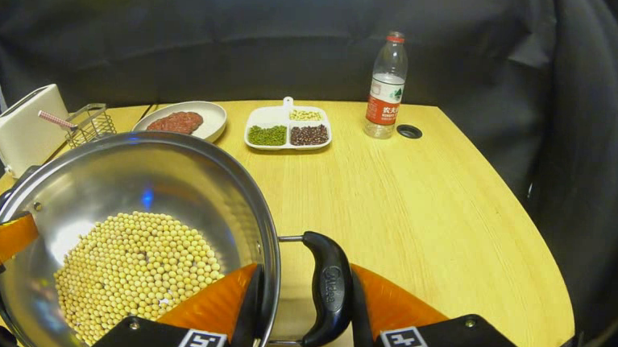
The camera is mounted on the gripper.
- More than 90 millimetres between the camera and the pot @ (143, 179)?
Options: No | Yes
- Yes
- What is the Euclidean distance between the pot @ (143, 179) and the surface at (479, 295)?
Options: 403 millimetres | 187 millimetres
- 403 millimetres
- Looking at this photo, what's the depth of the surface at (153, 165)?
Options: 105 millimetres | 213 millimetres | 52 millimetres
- 213 millimetres
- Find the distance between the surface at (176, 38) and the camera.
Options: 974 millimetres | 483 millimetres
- 483 millimetres
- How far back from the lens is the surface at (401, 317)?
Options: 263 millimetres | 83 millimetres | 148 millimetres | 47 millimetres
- 83 millimetres
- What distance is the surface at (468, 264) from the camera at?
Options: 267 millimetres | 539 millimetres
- 267 millimetres
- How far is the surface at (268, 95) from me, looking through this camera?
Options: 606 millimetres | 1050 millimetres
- 606 millimetres
